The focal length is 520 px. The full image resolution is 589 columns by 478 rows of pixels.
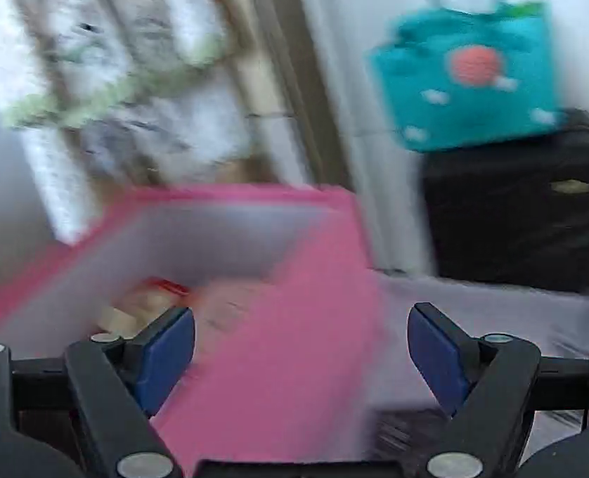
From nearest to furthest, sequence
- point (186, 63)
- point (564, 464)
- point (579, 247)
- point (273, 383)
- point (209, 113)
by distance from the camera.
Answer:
point (564, 464), point (273, 383), point (579, 247), point (186, 63), point (209, 113)

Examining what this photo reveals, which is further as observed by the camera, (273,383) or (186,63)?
(186,63)

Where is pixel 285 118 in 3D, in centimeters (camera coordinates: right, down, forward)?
(-2.5, -31.1, 132.8)

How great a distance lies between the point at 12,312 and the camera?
32.3cm

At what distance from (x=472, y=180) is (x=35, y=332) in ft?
2.334

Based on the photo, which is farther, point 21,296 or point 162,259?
point 162,259

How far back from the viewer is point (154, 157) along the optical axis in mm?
1599

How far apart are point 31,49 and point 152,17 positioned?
12.04 inches

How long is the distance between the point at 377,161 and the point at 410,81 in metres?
0.342

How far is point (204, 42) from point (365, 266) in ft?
3.129

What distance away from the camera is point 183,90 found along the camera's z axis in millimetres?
1265

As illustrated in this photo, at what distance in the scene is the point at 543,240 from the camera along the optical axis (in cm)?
84.3

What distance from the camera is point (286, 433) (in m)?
0.247

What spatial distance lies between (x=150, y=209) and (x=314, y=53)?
0.785 m

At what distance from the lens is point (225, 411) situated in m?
0.207

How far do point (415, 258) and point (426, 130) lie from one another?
18.19 inches

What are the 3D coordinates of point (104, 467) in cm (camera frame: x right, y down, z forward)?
(-2.4, 2.9, 5.9)

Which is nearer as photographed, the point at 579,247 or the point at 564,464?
the point at 564,464

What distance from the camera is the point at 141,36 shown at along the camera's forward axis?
1.046m

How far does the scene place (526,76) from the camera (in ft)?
2.462

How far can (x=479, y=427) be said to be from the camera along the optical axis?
6.6cm

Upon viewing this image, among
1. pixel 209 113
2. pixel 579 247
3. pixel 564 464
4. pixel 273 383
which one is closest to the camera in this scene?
pixel 564 464

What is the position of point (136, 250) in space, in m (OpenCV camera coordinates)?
(-0.129, 0.011, 0.414)
